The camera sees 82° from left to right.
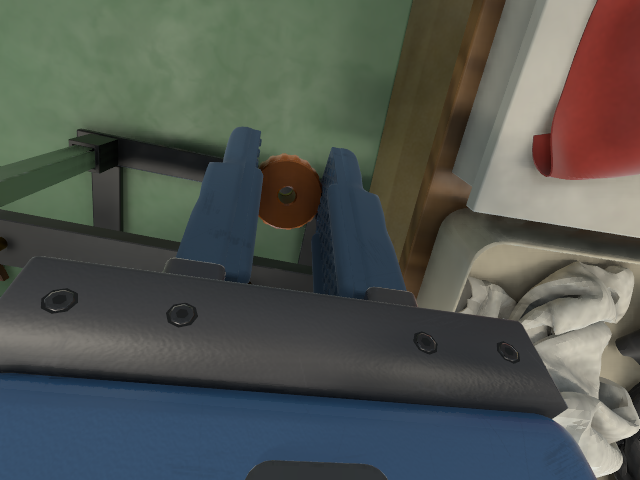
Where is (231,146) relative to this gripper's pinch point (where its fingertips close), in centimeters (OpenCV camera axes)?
(-1.7, -0.3, -2.6)

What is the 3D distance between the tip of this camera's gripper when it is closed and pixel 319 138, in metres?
0.28

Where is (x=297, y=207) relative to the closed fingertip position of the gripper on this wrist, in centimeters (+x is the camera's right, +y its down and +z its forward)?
(0.3, 1.6, -0.4)

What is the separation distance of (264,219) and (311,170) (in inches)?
1.05

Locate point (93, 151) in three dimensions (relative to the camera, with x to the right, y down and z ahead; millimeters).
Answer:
(-225, -88, 368)

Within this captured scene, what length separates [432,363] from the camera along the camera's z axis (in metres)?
0.07

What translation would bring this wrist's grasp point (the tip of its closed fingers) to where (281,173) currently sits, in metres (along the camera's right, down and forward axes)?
(-0.002, 0.003, -0.010)

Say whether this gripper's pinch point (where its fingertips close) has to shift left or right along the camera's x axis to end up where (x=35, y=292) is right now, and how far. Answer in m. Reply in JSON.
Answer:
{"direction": "left", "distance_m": 0.031}

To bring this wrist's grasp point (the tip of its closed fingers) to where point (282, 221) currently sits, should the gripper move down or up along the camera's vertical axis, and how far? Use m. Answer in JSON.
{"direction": "down", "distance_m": 0.021}

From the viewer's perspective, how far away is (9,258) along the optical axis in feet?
0.70

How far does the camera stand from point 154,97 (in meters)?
0.40

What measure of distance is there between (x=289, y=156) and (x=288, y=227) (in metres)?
0.03

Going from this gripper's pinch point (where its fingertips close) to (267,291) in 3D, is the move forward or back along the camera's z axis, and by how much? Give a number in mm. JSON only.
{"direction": "back", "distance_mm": 82}

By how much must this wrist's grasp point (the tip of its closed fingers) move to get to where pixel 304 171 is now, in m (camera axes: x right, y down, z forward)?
(0.006, 0.003, -0.009)

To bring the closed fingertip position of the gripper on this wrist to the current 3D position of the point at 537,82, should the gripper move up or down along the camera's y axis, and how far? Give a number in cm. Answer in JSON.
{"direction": "up", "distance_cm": 7.3}

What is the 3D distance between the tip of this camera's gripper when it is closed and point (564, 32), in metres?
0.20

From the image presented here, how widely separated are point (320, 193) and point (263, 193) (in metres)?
0.02

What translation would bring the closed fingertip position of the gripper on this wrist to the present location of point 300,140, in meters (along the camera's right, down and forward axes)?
(-0.010, -0.083, 0.267)

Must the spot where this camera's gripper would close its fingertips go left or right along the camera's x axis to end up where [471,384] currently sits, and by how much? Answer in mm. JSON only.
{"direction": "right", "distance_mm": 38}

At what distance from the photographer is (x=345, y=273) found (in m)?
0.09
